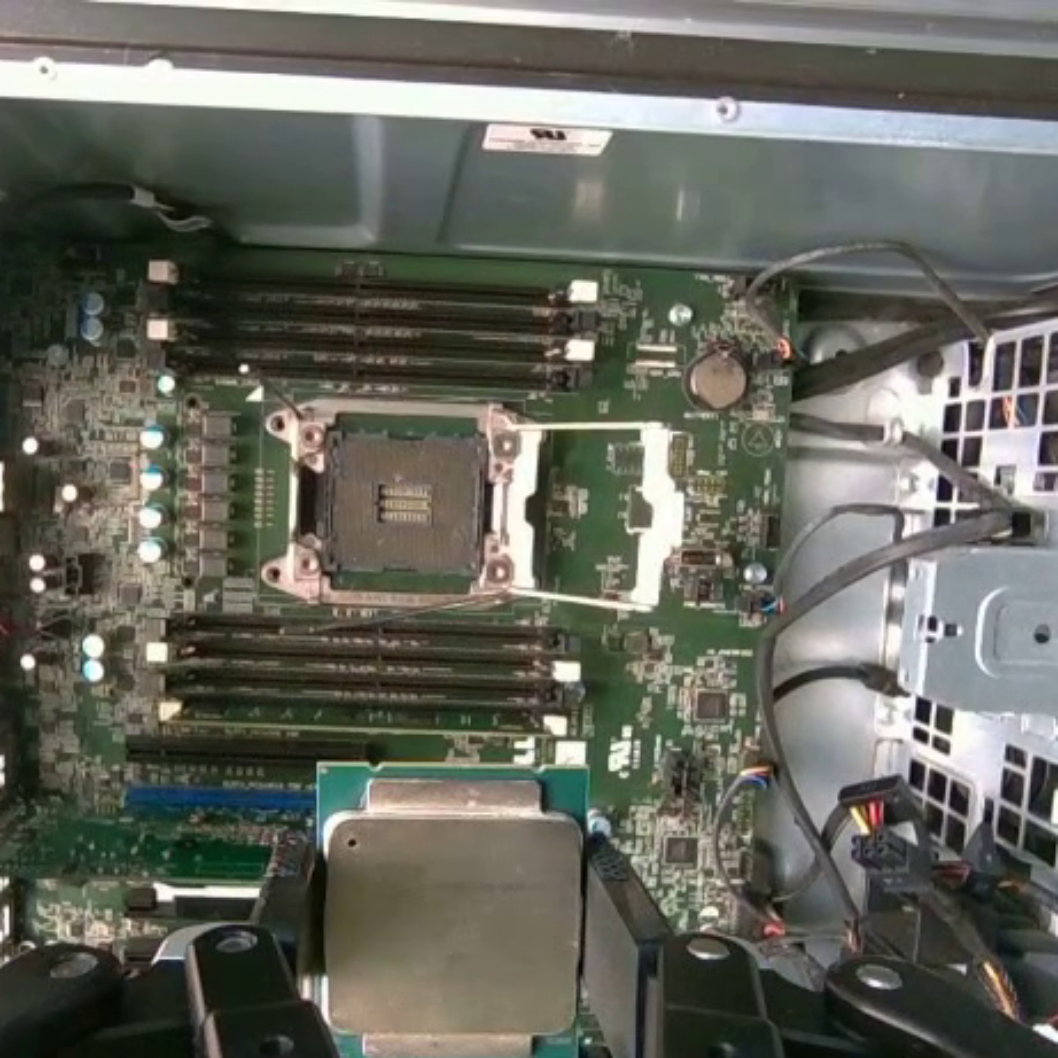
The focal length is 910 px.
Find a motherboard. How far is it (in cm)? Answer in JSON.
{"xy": [363, 506], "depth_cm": 33.8}
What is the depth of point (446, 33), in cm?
18.1
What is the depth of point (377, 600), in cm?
34.1
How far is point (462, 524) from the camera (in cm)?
33.9
